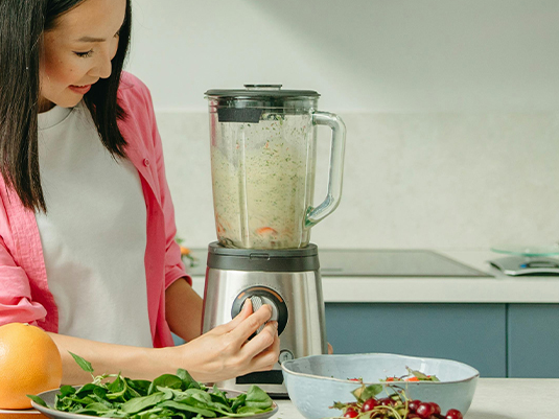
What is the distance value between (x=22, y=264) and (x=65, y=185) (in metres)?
0.15

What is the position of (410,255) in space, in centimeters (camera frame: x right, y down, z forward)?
(35, 12, 270)

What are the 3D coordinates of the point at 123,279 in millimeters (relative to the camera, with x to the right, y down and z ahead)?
(-244, 110, 1533)

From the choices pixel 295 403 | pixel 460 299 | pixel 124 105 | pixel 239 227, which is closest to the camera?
pixel 295 403

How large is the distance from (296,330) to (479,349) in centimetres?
113

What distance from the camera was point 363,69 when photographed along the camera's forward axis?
2841mm

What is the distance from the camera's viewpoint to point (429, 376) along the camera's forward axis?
3.58 feet

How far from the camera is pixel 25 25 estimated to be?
1298 millimetres

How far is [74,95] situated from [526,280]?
1.27 meters

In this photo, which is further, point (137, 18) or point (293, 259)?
point (137, 18)

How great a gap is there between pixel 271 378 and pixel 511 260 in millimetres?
1361

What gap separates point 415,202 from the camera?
2876mm

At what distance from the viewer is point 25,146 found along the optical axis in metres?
1.36

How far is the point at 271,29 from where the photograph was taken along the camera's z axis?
2.80 meters

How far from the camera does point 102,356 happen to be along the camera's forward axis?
1.25 m

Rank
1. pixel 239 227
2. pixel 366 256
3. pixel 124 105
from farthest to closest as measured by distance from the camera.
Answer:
pixel 366 256, pixel 124 105, pixel 239 227

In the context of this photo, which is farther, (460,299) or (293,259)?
(460,299)

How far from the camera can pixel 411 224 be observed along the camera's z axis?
2.88 m

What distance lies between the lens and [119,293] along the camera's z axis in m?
1.52

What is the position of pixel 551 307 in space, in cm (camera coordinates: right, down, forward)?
(62, 22, 230)

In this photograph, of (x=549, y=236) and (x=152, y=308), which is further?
(x=549, y=236)

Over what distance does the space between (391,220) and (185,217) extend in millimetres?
592

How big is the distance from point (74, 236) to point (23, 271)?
111mm
